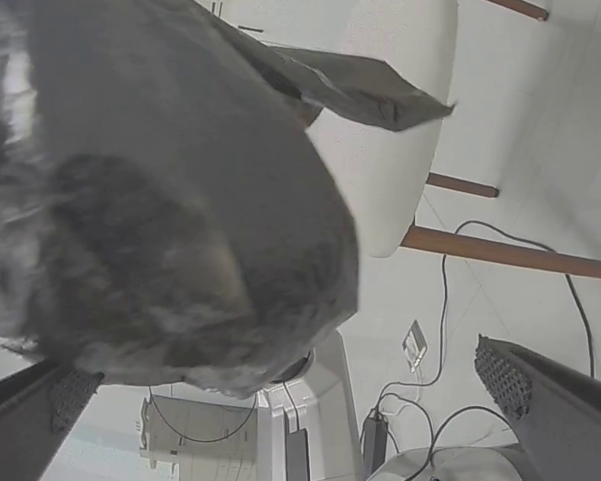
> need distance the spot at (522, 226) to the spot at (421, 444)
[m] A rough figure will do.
Roughly 0.66 meters
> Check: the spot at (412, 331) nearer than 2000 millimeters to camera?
Yes
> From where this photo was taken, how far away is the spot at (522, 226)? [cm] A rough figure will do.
Roughly 76 centimeters
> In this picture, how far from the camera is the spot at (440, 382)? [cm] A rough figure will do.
Roughly 101 centimeters
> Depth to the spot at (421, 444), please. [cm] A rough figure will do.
Roughly 104 centimeters
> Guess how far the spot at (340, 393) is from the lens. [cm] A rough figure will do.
Roughly 53 centimeters
